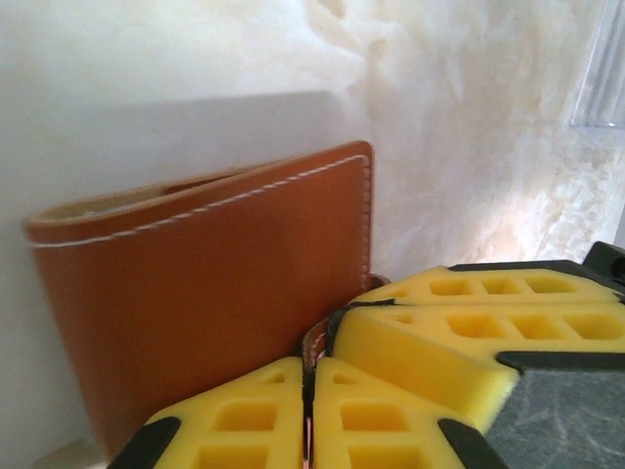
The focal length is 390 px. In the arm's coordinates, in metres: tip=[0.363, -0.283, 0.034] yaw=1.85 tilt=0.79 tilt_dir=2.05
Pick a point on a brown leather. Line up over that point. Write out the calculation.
Brown leather: at (183, 285)
Spot straight below the gripper: (263, 347)
Gap right in the image: about -0.028 m
Gap up in the image: about 0.033 m
Image right, in the arm's axes = (cos(yaw), sin(yaw)) = (cos(1.85), sin(1.85)) = (-0.276, 0.961)
Image up, in the arm's axes = (-sin(yaw), cos(yaw)) = (-0.961, -0.276)
Move = gap right * image right + gap up * image up = -0.028 * (-0.276, 0.961) + 0.033 * (-0.961, -0.276) = (-0.024, -0.036) m
New position = tip + move = (0.363, -0.283) + (-0.024, -0.036) = (0.339, -0.319) m
Length of the move = sqrt((-0.024)^2 + (-0.036)^2) = 0.043 m
Lined up already (within 0.02 m)? 0.043 >= 0.02, so no
